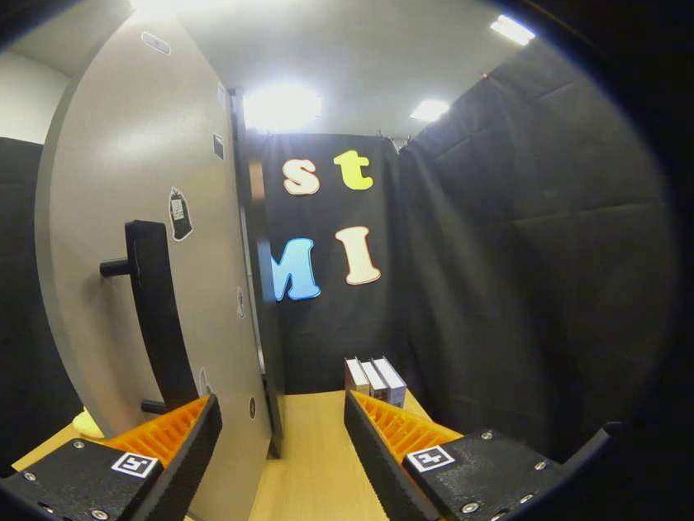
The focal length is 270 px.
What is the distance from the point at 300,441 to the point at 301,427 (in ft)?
0.20

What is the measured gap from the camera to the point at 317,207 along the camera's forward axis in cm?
114.3

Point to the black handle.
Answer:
(157,314)

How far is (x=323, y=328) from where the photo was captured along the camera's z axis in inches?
41.78

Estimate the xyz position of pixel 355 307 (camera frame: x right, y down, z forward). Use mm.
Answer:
(40, 216, 1097)

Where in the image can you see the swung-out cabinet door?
(135, 222)

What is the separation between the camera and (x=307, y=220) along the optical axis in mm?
1124

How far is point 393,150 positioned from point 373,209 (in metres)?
0.43

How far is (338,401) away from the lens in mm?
701

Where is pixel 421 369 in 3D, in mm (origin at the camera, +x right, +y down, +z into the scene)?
(330, 492, 1006)

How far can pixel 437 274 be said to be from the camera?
3.331 ft

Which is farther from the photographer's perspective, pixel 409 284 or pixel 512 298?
pixel 409 284

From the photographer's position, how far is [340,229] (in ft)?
3.76

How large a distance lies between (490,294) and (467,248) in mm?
203

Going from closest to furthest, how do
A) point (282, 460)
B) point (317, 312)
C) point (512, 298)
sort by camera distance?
point (282, 460) < point (512, 298) < point (317, 312)

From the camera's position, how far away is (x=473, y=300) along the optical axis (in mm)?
853

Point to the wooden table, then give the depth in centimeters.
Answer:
[308,470], 40.4 centimeters

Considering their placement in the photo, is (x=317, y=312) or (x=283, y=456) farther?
(x=317, y=312)

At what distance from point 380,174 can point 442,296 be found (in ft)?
2.30

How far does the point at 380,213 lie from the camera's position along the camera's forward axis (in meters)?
1.20
